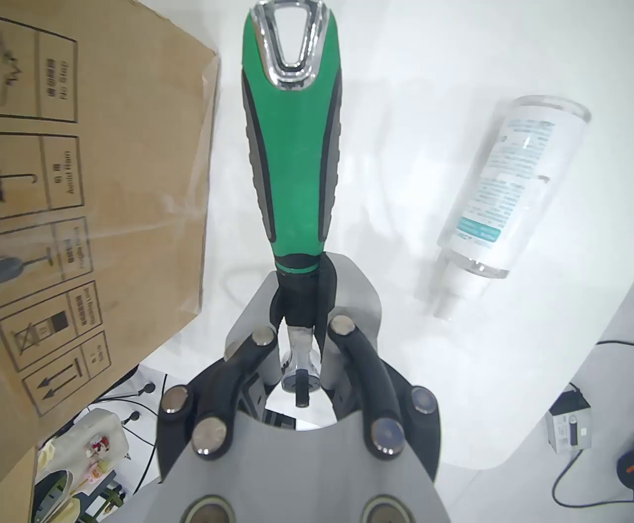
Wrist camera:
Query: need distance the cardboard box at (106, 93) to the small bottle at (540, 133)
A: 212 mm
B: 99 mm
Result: A
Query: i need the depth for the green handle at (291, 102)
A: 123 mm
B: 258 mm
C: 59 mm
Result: C
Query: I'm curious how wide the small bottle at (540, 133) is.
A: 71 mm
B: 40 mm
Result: B
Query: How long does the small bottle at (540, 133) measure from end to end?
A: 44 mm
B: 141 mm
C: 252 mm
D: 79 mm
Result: B
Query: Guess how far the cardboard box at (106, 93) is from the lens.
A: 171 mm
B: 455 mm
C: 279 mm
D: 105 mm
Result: D
